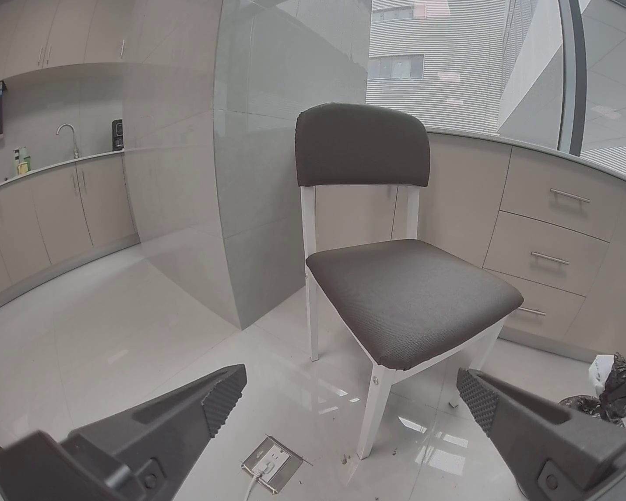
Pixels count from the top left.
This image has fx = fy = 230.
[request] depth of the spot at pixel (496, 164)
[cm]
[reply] I'd estimate 56.4 centimeters.
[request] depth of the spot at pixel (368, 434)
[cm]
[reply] I'd estimate 37.4 centimeters.
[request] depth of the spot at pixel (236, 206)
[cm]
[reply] I'd estimate 74.6 centimeters.
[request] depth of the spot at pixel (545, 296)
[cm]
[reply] I'd estimate 56.3 centimeters.
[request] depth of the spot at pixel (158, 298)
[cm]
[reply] I'd estimate 108.8 centimeters.
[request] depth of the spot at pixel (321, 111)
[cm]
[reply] I'd estimate 45.6 centimeters.
